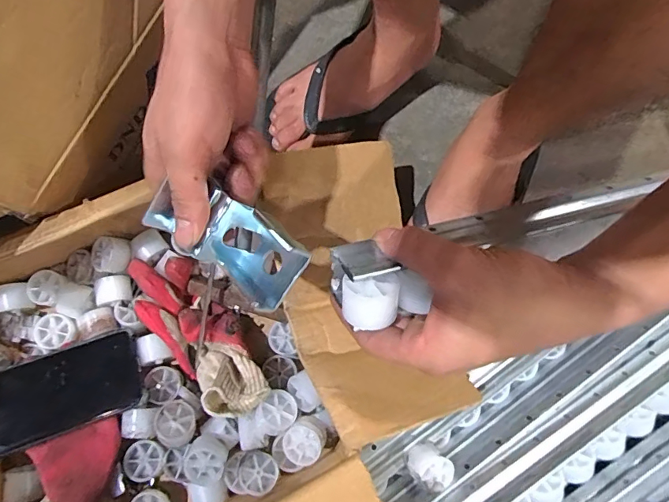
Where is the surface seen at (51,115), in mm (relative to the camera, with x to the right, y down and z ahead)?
(-219, -105, 333)

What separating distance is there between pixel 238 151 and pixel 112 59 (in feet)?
0.547

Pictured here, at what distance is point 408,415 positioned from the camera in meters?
0.359

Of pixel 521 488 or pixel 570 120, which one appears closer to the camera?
pixel 570 120

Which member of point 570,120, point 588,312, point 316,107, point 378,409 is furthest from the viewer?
point 316,107

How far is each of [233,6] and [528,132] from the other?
9.58 inches

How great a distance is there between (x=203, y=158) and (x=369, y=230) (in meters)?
0.211

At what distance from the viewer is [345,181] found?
0.413m

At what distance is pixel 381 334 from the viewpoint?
0.919 feet

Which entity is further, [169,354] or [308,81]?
[308,81]

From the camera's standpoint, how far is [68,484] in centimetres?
36.6

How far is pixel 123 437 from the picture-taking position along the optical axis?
1.336ft

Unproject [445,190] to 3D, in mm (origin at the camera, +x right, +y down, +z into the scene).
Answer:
(108, -60, 454)

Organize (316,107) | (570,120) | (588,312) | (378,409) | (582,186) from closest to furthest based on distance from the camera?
(588,312) < (570,120) < (378,409) < (316,107) < (582,186)

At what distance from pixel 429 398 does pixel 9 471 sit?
1.296 feet

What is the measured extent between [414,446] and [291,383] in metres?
0.122

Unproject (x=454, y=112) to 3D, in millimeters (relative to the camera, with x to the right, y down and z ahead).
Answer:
(139, -162, 540)

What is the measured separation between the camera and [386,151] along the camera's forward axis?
1.413 feet

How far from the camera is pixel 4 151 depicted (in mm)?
315

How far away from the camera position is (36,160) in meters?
0.336

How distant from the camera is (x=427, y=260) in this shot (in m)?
0.253

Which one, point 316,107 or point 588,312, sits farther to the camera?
point 316,107

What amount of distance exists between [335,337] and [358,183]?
0.466 ft
